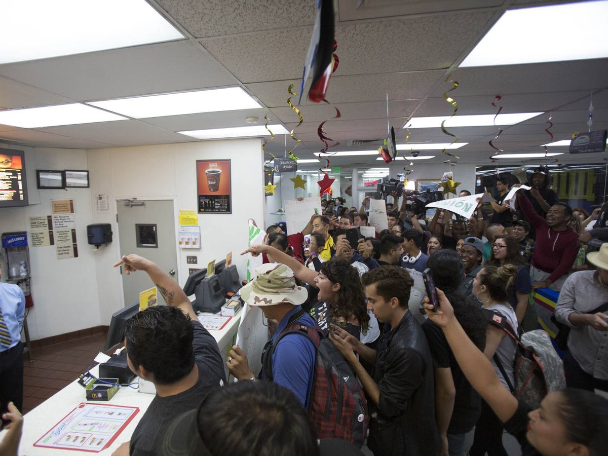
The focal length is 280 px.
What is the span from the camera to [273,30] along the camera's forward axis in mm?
1404

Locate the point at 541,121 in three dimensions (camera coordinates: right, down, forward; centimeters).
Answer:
(303, -136, 372)

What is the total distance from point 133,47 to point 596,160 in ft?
40.5

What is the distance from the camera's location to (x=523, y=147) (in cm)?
619

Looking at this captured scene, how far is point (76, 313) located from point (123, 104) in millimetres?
3999

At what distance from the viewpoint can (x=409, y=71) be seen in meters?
1.96

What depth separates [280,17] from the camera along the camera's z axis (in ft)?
4.26

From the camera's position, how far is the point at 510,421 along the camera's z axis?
108 cm

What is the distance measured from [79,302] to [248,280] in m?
3.14

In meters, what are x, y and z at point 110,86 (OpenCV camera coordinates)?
(-1.41, -1.03, 2.00)

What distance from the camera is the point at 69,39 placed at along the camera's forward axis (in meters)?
1.41

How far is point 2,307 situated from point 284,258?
255cm

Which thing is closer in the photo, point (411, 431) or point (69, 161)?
point (411, 431)

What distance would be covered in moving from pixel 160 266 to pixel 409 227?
4470mm

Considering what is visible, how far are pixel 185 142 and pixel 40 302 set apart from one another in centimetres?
337

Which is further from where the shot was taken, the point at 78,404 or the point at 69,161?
the point at 69,161

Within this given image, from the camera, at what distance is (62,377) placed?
3.55 m

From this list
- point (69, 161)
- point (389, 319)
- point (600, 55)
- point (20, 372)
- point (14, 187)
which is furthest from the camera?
point (69, 161)

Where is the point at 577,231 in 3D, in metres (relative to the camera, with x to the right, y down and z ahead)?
(3.48, 0.04, 3.72)

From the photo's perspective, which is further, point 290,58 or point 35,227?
point 35,227

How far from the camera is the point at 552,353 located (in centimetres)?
160

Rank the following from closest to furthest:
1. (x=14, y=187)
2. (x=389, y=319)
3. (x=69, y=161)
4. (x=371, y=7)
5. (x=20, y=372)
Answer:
(x=371, y=7), (x=389, y=319), (x=20, y=372), (x=14, y=187), (x=69, y=161)

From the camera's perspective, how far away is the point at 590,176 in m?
9.77
